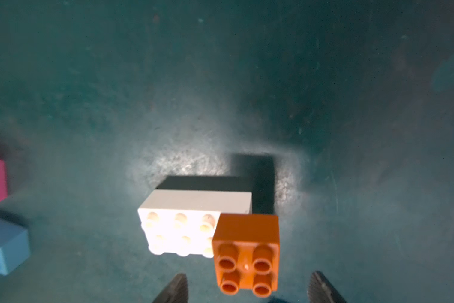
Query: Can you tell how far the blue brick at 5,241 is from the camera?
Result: around 14.9 cm
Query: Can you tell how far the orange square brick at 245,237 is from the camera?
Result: around 9.4 cm
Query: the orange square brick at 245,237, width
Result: around 3.1 cm
